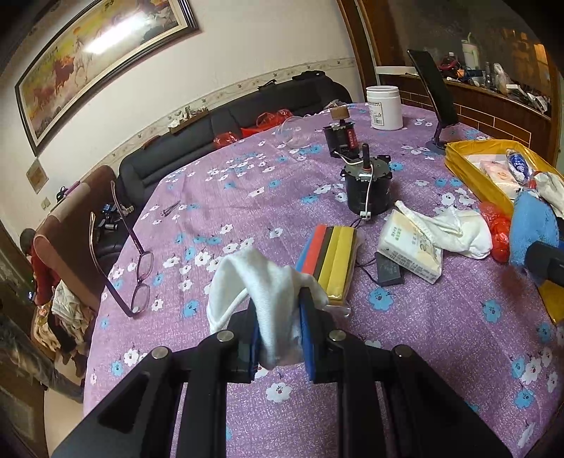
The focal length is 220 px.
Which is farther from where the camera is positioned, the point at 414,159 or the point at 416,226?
the point at 414,159

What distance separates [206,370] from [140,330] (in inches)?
8.73

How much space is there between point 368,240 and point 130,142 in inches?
73.94

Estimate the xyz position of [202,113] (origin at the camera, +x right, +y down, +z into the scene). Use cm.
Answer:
(-54.1, -85.2, 125.3)

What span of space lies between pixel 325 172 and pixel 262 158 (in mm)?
195

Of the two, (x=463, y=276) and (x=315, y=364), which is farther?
(x=463, y=276)

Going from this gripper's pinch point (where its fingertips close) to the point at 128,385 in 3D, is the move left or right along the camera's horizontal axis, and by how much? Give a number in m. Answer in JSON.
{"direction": "left", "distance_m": 0.050}

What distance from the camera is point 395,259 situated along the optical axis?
0.164m

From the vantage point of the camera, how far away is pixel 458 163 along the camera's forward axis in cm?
23.1

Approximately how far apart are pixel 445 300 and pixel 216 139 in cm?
133.4

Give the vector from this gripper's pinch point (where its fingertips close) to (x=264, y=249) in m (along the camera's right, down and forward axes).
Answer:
(-0.020, -0.020, 0.124)

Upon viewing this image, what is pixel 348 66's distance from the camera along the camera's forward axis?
1.411 meters

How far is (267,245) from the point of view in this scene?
0.850ft

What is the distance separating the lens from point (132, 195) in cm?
129.9

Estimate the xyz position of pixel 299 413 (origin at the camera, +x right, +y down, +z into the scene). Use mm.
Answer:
(13, 126, 117)

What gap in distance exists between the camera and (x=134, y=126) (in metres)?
1.262

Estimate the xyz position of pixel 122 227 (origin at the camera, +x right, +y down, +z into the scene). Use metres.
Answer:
(-0.981, -0.063, 1.083)

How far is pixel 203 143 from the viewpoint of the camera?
1.281m

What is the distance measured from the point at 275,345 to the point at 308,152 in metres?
0.408

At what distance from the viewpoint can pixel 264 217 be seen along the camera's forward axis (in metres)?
0.302

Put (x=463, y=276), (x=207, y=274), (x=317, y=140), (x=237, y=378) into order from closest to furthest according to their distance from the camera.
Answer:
1. (x=237, y=378)
2. (x=463, y=276)
3. (x=207, y=274)
4. (x=317, y=140)

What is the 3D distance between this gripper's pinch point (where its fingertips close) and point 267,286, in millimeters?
41

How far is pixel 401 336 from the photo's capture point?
0.453 ft

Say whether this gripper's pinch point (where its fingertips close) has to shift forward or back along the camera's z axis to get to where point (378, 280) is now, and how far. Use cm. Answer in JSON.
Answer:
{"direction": "forward", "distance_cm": 4.2}

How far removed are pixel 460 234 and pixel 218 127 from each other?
146.5 centimetres

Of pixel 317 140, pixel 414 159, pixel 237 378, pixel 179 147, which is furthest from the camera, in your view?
pixel 179 147

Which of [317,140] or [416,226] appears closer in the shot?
[416,226]
